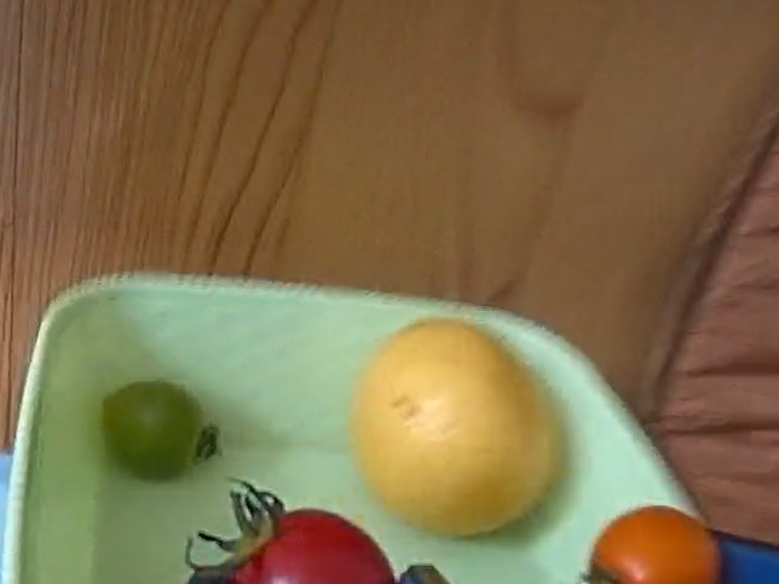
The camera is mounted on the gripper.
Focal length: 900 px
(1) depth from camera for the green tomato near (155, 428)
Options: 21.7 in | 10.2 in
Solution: 10.2 in
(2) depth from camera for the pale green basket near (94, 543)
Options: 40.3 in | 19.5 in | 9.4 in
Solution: 9.4 in
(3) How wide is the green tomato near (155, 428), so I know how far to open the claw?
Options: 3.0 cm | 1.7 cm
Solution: 3.0 cm
